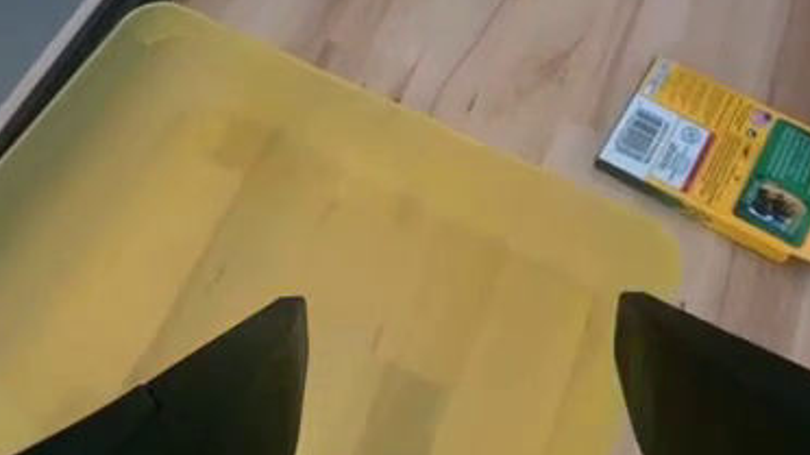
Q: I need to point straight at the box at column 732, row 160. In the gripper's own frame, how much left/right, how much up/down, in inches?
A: To line the gripper up with the box at column 732, row 160 in its own frame, it should move 5.8 inches to the right and 1.7 inches down.
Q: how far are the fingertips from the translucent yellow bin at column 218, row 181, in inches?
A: It measures 10.4 inches.
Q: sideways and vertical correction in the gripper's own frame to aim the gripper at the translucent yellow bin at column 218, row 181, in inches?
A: It's 4.1 inches to the left and 2.3 inches down.
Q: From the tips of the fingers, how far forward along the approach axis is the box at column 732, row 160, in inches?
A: 9.1 inches more.
